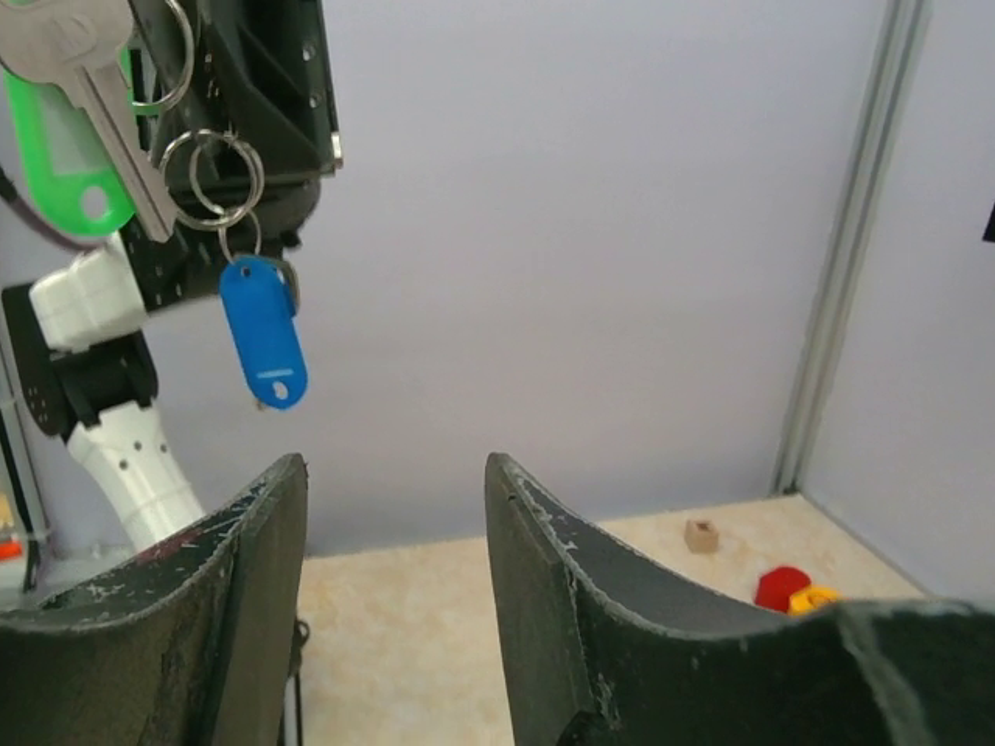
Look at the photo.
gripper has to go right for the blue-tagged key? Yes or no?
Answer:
No.
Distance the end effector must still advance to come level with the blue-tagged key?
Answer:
7.0cm.
